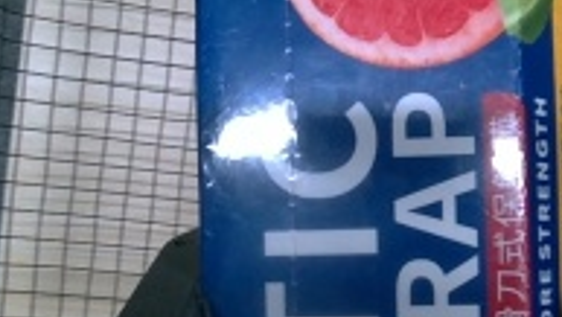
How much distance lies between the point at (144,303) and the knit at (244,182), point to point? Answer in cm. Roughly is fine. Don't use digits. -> not in frame
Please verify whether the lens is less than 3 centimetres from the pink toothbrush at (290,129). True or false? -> not in the image
